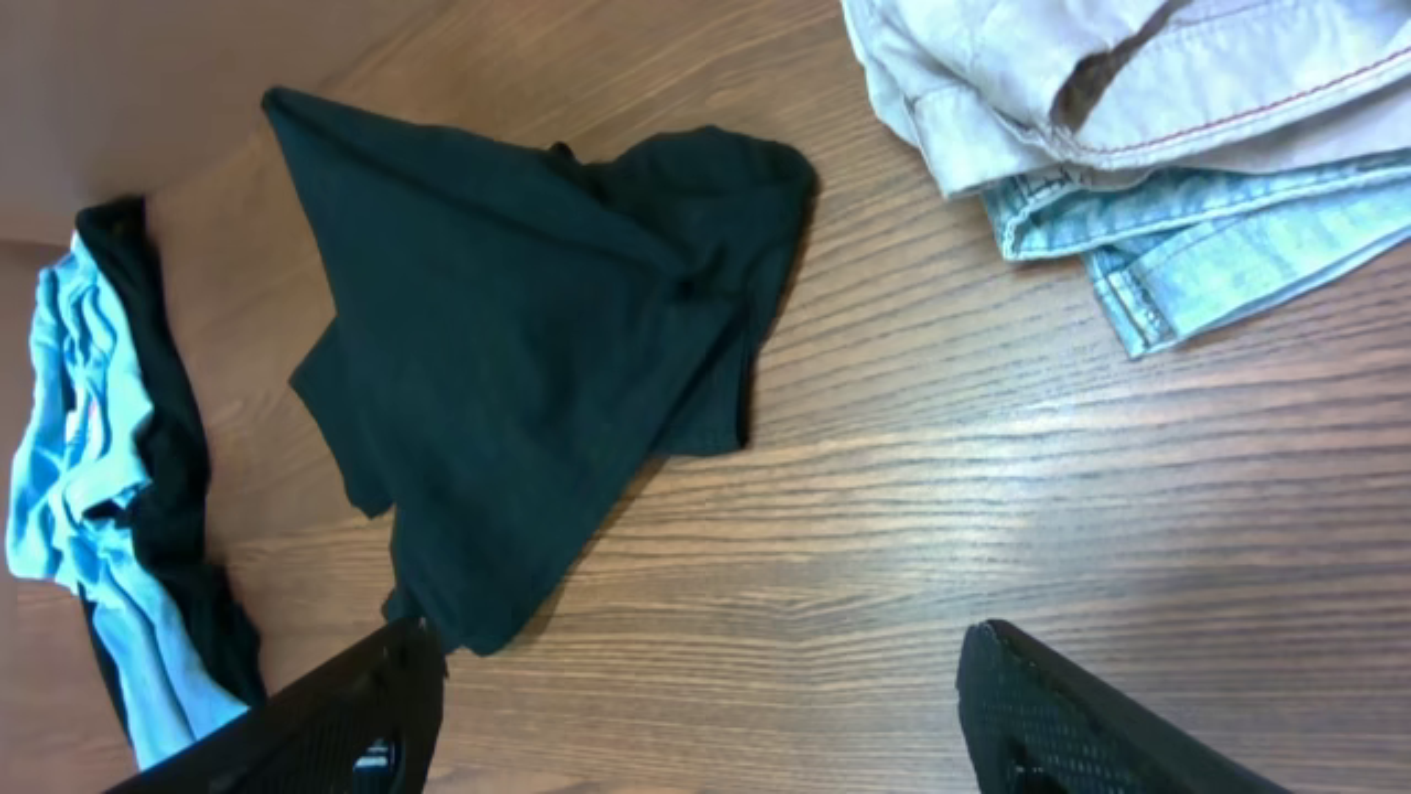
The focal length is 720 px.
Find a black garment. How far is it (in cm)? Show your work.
Location: (556, 285)
Edge pixels: (493, 652), (539, 152)
Apparent size = sqrt((539 - 493)^2 + (652 - 152)^2) = 502 px
Physical size ≈ 28.9 cm
Distance from the camera = focal length * physical size / apparent size = 720 * 28.9 / 502 = 41.5 cm
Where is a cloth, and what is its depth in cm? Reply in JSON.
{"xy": [80, 475], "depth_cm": 64.5}
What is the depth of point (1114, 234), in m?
0.266
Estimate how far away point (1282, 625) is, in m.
0.252
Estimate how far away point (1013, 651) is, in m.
0.080
